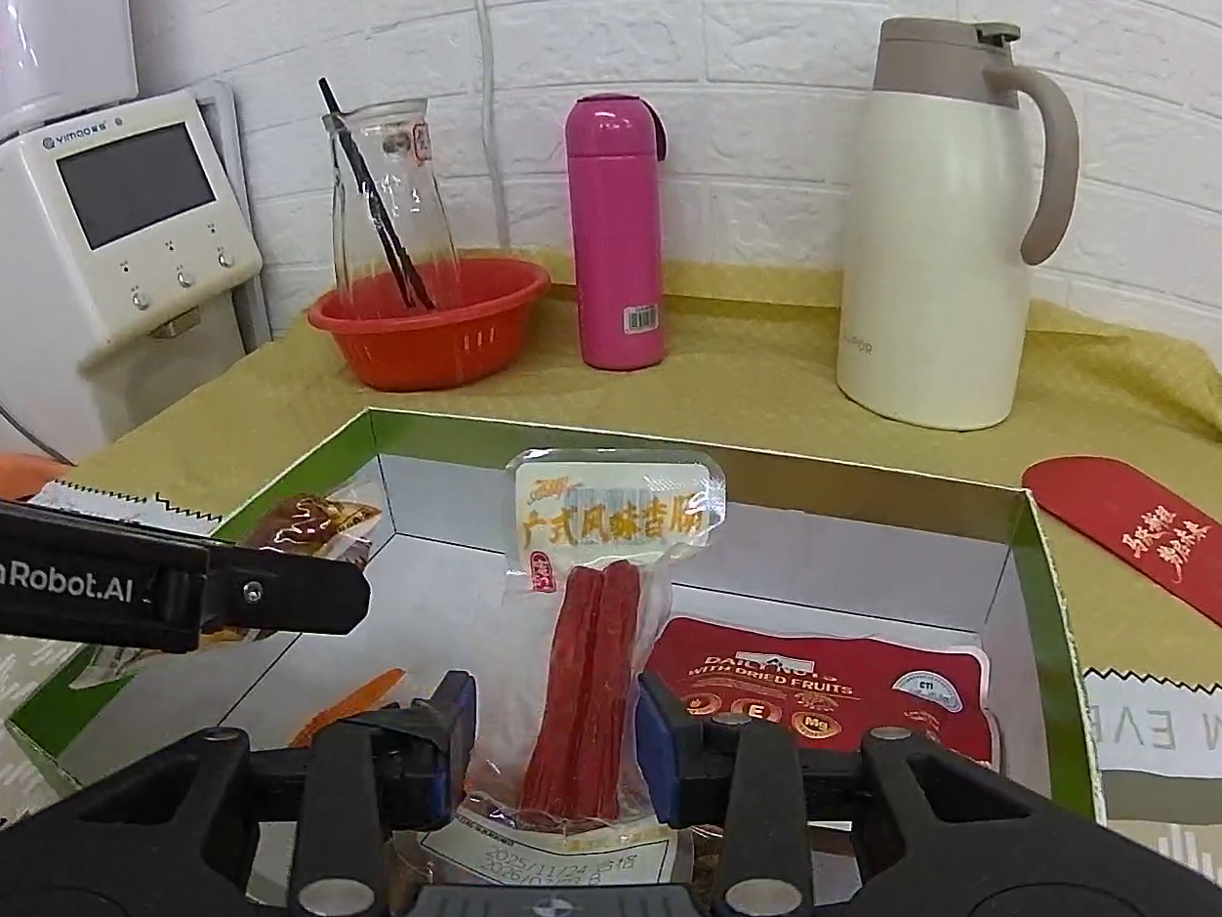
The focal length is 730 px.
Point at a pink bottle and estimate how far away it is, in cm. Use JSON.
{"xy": [614, 135], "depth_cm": 43.9}
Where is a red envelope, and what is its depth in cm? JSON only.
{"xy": [1108, 501], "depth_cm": 32.1}
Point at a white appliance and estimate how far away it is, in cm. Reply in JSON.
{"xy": [940, 249], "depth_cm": 36.5}
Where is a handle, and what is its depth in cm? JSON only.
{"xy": [1059, 184], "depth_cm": 28.8}
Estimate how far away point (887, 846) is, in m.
0.066
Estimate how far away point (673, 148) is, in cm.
50.6
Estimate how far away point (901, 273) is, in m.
0.389
